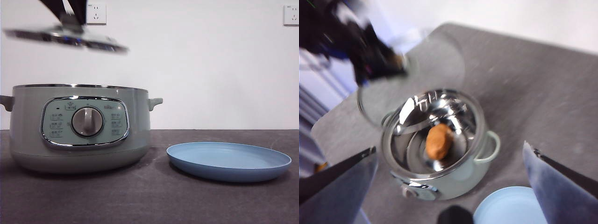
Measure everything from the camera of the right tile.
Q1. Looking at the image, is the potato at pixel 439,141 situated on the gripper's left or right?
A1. To reach the potato at pixel 439,141, the hand has to go left.

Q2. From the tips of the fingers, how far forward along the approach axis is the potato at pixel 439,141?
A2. Measured along the approach axis, the fingertips are short of the potato at pixel 439,141 by 11.9 in.

